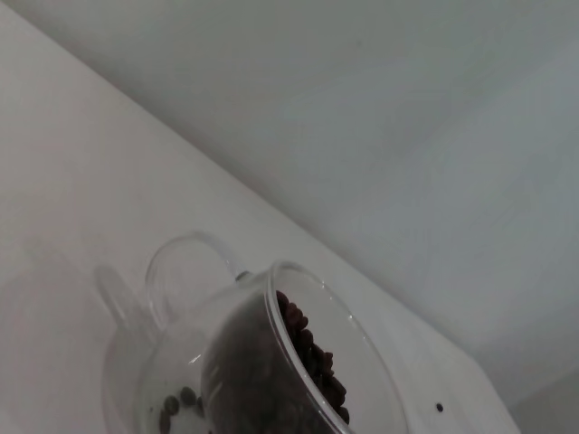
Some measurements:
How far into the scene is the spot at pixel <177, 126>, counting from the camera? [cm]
approx. 46 centimeters
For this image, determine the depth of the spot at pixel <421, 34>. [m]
approx. 0.46 meters
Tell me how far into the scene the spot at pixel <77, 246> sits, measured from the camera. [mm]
approx. 255 millimeters
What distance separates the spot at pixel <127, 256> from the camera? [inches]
approx. 11 inches
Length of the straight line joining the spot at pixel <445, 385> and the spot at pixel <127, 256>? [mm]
approx. 485 millimeters
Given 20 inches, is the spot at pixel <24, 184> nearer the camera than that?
yep
